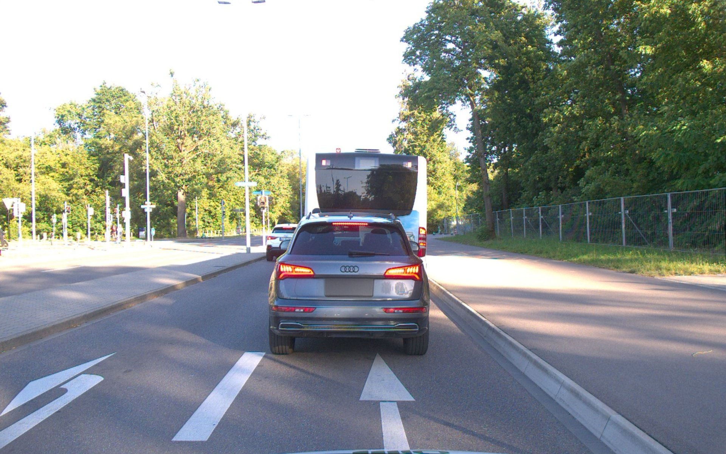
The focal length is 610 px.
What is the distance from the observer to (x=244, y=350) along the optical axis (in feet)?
24.3

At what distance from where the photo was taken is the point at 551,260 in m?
20.4

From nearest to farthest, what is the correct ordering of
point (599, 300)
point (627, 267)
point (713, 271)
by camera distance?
point (599, 300)
point (713, 271)
point (627, 267)

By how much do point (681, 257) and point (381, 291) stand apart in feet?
44.5

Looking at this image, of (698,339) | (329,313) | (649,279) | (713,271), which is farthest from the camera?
(713,271)

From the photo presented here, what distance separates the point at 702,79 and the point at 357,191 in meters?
15.9

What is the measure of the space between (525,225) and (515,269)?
24469 mm

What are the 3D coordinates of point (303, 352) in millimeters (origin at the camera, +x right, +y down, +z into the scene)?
(-739, 1383, 6868)

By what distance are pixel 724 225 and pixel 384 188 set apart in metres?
13.6

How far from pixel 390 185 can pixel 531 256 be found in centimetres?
1211

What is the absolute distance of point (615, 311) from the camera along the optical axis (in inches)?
360

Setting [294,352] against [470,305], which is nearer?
[294,352]

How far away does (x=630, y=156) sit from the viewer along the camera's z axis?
89.2ft

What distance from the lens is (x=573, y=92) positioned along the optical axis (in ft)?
113

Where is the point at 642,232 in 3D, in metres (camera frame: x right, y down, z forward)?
(10.65, 0.34, 23.76)

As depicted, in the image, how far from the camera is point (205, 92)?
2672 inches

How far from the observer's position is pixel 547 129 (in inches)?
1393

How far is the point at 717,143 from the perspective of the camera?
18463 mm

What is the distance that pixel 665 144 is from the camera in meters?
20.5

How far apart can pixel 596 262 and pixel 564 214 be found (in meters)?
15.0

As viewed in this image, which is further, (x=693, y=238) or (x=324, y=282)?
(x=693, y=238)

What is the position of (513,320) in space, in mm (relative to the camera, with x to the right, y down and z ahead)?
(2030, 1305, 8592)
